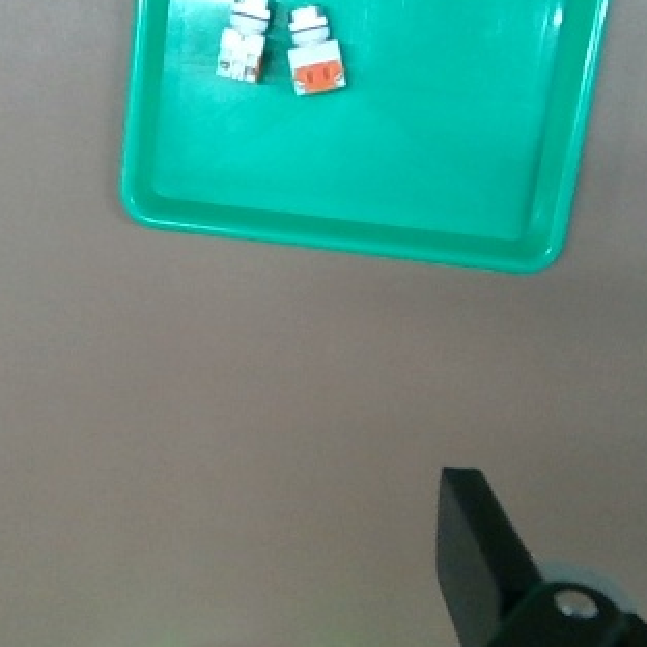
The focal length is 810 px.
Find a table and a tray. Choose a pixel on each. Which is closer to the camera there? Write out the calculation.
Table: at (202, 536), depth ~ 68.8 cm
Tray: at (455, 119), depth ~ 61.0 cm
Compare the depths: 61.0 < 68.8
Answer: tray
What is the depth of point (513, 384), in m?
0.647
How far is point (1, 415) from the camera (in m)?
0.676
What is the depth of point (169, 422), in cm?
66.9
